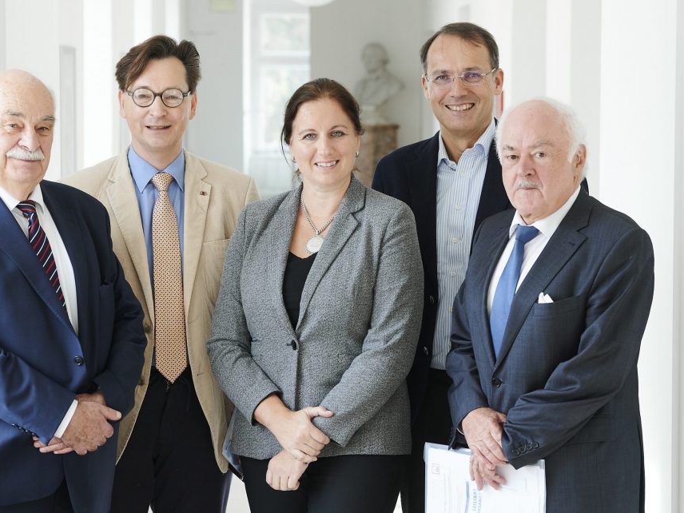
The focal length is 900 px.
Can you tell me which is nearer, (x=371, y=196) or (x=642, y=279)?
(x=642, y=279)

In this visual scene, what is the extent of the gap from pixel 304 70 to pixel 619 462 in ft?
55.2

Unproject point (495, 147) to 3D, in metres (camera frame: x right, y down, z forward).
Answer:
(0.52, -0.37, 3.03)

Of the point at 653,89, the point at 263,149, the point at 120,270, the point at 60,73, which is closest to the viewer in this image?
the point at 120,270

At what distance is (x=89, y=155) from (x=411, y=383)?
613cm

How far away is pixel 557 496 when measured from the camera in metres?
2.37

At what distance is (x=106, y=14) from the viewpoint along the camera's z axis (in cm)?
814

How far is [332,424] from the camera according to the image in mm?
2574

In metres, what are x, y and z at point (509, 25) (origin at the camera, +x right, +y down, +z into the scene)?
(1.38, -1.91, 7.45)

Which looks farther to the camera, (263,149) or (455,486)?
(263,149)

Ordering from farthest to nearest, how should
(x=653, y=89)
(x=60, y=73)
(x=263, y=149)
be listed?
(x=263, y=149), (x=60, y=73), (x=653, y=89)

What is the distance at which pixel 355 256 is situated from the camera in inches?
106

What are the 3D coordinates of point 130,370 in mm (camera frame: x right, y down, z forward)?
(-616, 332, 2620)

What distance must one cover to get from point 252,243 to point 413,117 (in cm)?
1255

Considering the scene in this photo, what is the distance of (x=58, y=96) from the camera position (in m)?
6.77

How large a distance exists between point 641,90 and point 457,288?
1469 mm

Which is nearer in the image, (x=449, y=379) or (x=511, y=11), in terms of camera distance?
(x=449, y=379)

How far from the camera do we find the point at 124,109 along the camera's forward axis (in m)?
3.02

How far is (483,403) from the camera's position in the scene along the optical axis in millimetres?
2512

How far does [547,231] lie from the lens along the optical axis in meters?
2.47

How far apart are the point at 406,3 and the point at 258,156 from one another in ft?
13.8

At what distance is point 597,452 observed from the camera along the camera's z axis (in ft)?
7.78

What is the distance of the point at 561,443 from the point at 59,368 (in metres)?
1.36
